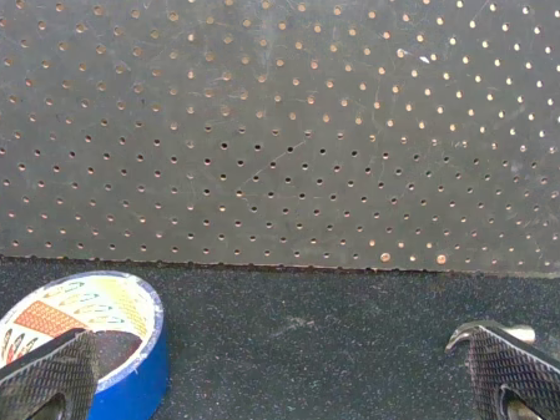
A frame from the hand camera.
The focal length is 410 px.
From the viewpoint of this photo, the surface at (106, 18) is 11 in away.
In this image, the depth of the surface at (53, 50) is roughly 11 in.
From the lens, the surface at (328, 411) is about 10 in away.
The depth of the surface at (518, 4) is 12 in.
From where the picture was taken, the surface at (520, 34) is about 12 in away.
